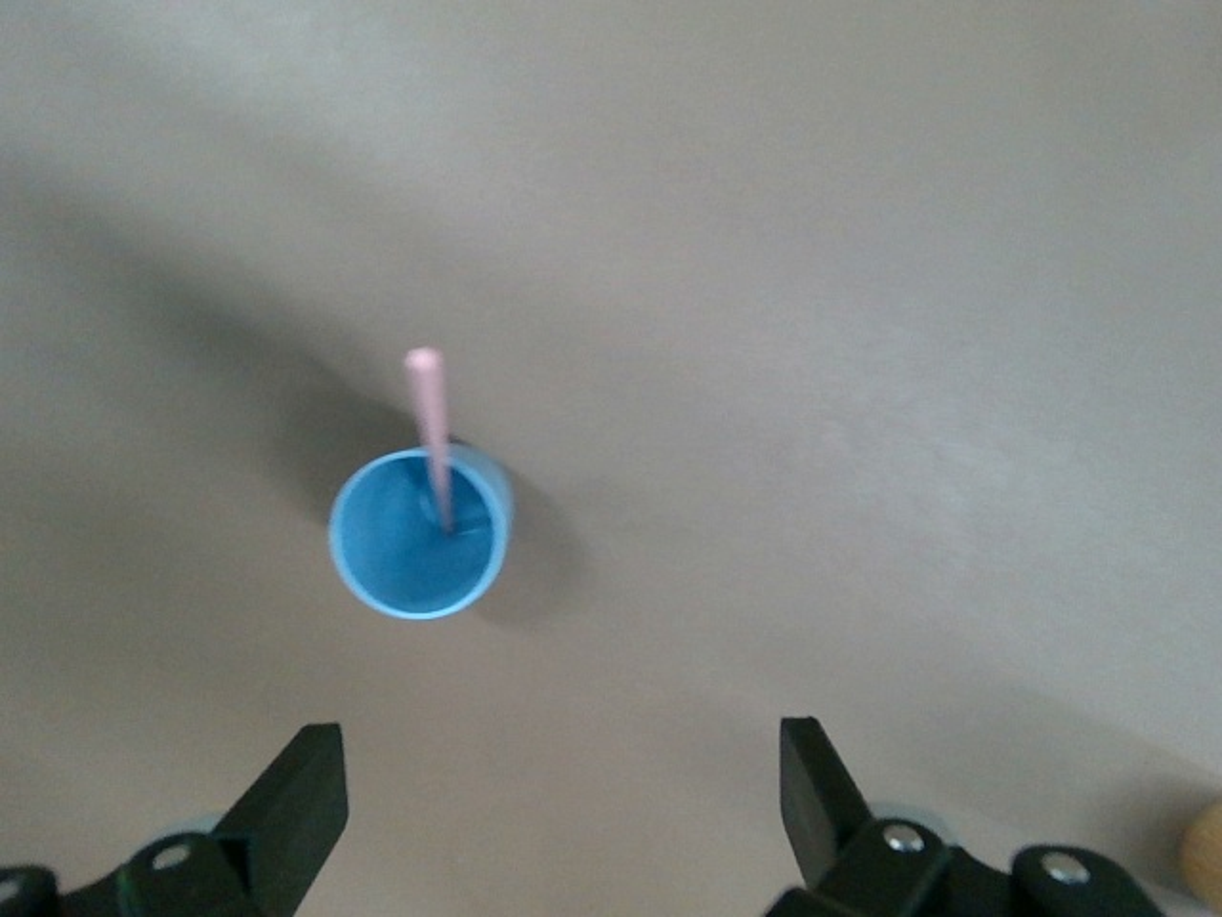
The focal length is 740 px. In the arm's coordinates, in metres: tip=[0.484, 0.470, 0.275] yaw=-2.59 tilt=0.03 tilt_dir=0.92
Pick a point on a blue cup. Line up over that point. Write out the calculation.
Blue cup: pixel (413, 572)
Where the gripper would land: (605, 504)
Error right in the image ≈ -0.099 m
Error up in the image ≈ -0.025 m
Image right, in the arm's axes = (cos(yaw), sin(yaw)) = (cos(-2.59), sin(-2.59)) = (-0.852, -0.524)
Image up, in the arm's axes = (-sin(yaw), cos(yaw)) = (0.524, -0.852)
Move = error right * image right + error up * image up = -0.099 * (-0.852, -0.524) + (-0.025) * (0.524, -0.852) = (0.071, 0.073) m
New position = tip + move = (0.484, 0.470) + (0.071, 0.073) = (0.555, 0.543) m
Distance to move = sqrt(0.071^2 + 0.073^2) = 0.102 m
Lined up before moving (within 0.02 m)? 0.102 >= 0.02, so no
